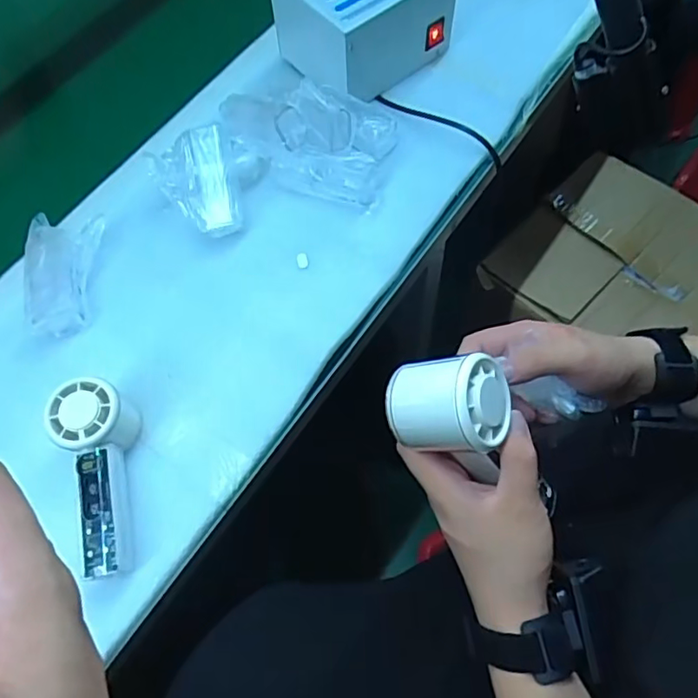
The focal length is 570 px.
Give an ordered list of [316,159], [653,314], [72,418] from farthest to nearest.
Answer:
[653,314] > [316,159] > [72,418]

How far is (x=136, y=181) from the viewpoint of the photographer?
556mm

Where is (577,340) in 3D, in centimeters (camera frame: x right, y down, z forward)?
(15.8, -0.6, 39.5)

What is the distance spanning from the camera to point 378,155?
572mm

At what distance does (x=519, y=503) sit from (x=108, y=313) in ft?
1.31

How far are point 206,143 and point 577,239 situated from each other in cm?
70.5

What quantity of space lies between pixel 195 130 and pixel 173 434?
0.940 ft

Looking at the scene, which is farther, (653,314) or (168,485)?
(653,314)

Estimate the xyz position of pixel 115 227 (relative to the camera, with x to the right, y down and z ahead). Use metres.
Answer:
(-0.226, -0.117, 0.553)

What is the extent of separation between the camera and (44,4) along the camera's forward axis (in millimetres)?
1028

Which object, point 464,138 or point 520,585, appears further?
point 464,138

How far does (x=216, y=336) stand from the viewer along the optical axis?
0.52 meters

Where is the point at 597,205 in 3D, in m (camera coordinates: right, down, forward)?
(0.451, -0.261, 1.036)

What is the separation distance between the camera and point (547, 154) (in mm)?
1135

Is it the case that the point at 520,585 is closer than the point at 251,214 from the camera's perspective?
Yes

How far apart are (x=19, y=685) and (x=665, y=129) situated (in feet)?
4.15

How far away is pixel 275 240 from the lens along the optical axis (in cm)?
56.0

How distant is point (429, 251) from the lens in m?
0.58

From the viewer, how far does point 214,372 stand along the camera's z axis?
1.683 feet

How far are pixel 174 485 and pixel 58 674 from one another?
0.34 m

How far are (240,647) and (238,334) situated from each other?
332 millimetres

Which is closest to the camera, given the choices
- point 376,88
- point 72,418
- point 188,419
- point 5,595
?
point 5,595

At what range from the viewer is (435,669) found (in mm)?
610
